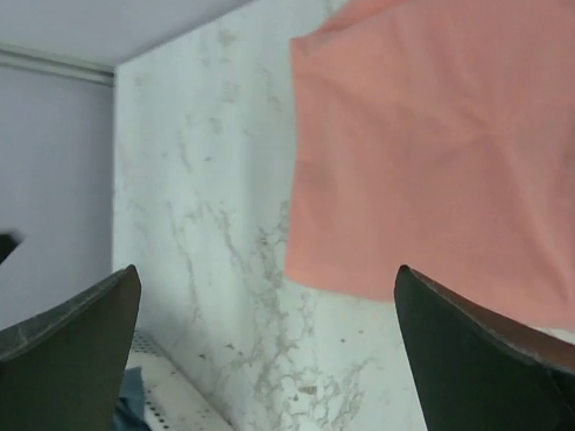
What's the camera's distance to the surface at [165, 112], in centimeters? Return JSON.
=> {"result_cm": 64.4}
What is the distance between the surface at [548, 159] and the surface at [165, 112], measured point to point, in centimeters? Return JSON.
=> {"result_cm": 51.1}
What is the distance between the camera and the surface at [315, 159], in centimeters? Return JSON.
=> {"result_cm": 39.1}
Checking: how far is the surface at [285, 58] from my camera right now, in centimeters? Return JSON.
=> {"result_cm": 46.8}
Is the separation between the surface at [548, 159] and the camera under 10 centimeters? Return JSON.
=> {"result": false}
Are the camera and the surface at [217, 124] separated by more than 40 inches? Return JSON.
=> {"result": false}
